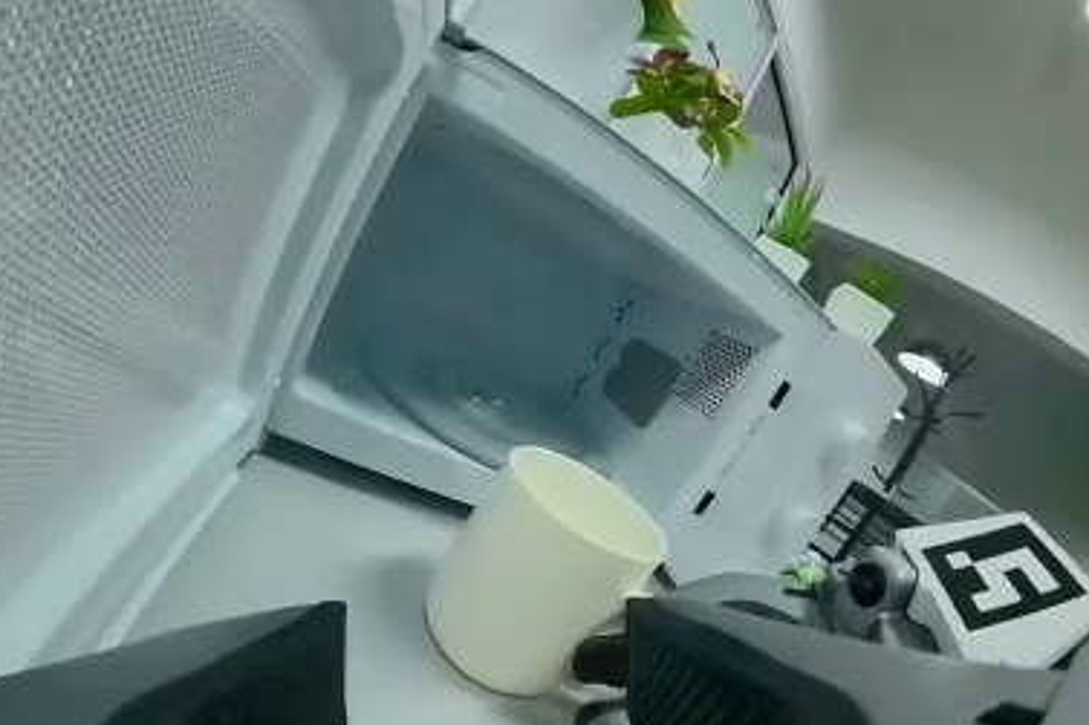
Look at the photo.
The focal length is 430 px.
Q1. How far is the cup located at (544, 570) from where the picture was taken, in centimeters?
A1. 15.5 centimeters

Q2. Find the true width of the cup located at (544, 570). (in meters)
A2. 0.068 meters

